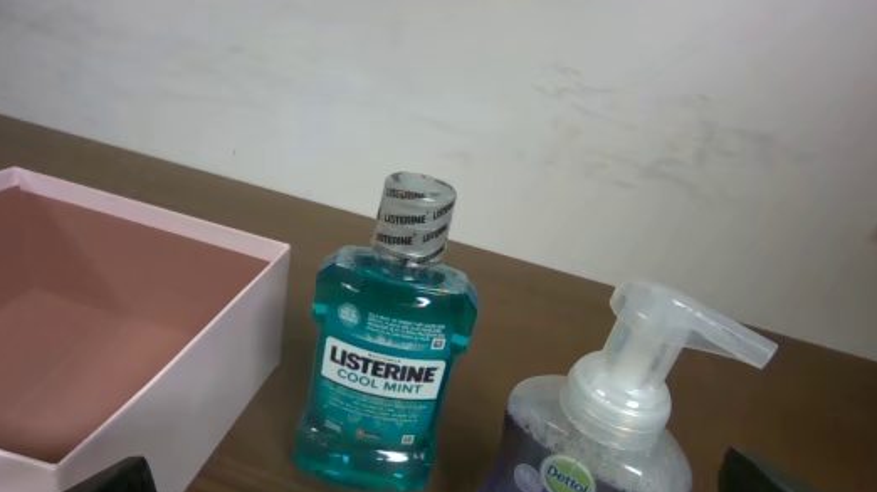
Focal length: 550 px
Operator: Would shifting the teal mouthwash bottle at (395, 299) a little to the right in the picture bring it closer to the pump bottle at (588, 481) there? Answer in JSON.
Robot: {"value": "yes"}
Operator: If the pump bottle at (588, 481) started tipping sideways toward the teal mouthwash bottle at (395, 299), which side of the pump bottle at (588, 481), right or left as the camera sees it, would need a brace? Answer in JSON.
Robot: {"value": "left"}
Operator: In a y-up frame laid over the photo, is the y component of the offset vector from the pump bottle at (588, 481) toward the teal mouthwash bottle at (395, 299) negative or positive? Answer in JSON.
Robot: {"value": "positive"}
